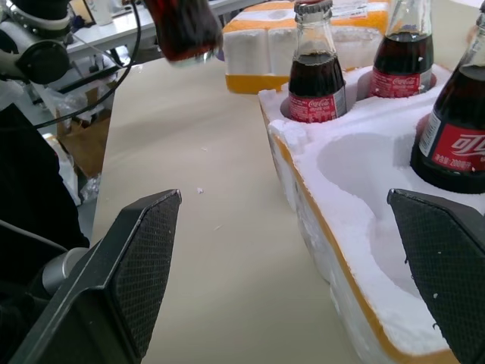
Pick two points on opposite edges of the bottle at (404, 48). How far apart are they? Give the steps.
Actual span ≈ 4.2 cm
Edges: (380, 46), (433, 51)
Span in the image = √((433 - 380)² + (51 - 46)²) = 53 px
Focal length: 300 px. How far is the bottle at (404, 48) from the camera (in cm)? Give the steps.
Distance from the camera = focal length × actual span / span in the image = 300 × 4.2 / 53 = 23.8 cm
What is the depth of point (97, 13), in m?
1.27
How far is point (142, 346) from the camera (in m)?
0.07
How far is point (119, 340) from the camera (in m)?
0.06
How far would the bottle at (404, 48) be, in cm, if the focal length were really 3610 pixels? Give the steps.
Distance from the camera = focal length × actual span / span in the image = 3610 × 4.2 / 53 = 286.1 cm
